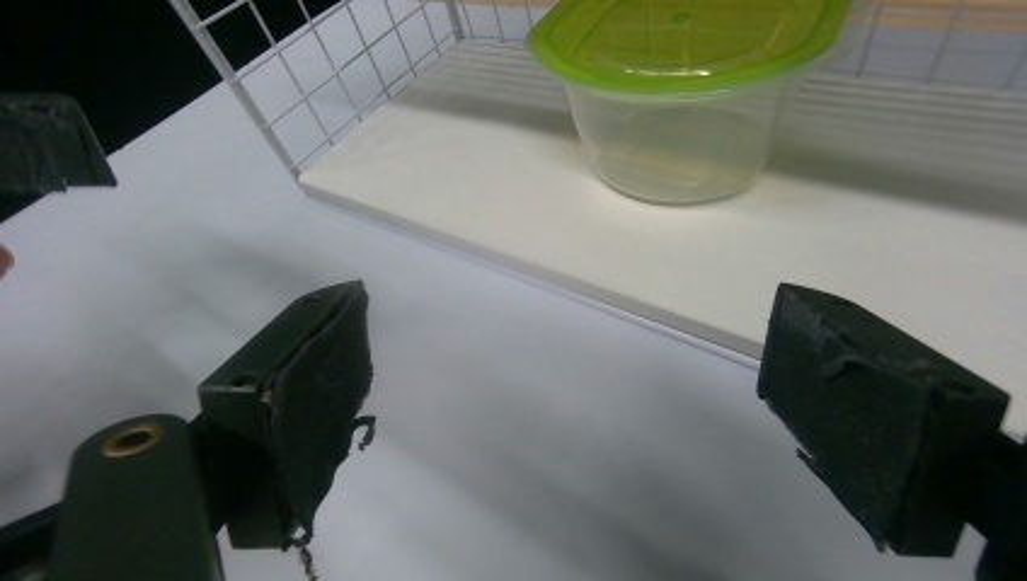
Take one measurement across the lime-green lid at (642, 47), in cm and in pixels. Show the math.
Actual size ≈ 9.4 cm
Endpoints: (531, 47), (829, 47)
Size in the image = 829 − 531 = 298 px
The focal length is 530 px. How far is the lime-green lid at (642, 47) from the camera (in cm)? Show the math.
Distance = focal length × actual size / size in the image = 530 × 9.4 / 298 = 16.7 cm
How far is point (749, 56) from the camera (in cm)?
16.1
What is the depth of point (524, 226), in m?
0.224
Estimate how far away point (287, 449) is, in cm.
6.7
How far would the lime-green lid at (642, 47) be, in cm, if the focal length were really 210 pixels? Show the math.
Distance = focal length × actual size / size in the image = 210 × 9.4 / 298 = 6.6 cm
